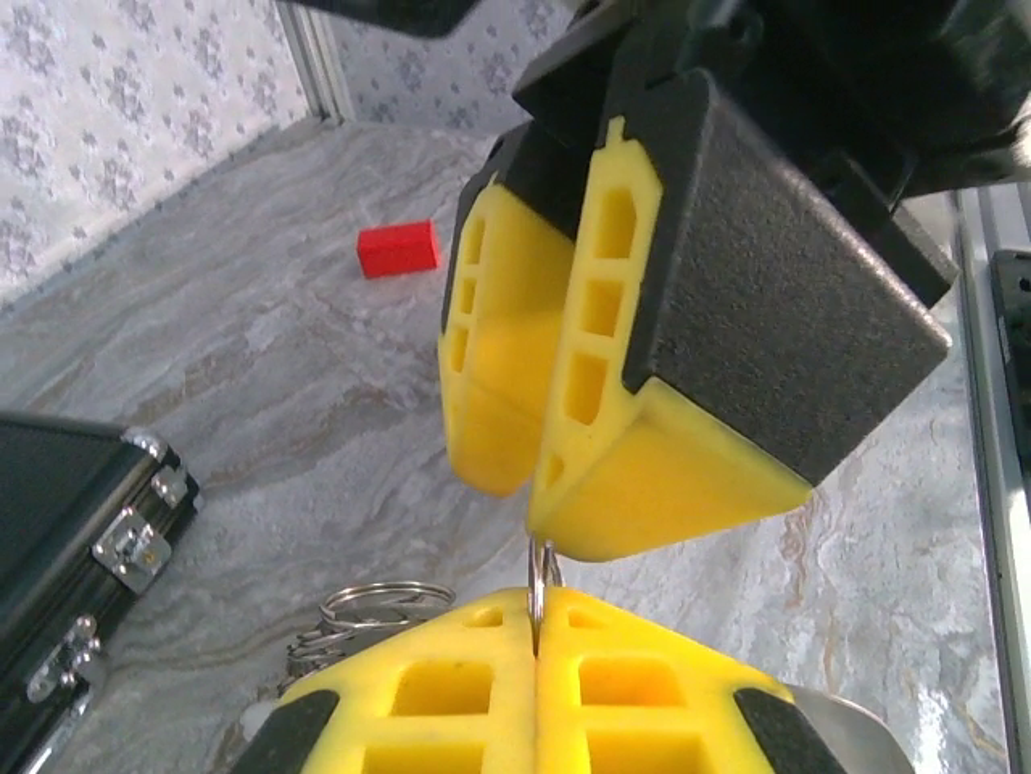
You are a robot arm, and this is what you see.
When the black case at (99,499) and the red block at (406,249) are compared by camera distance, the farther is the red block.
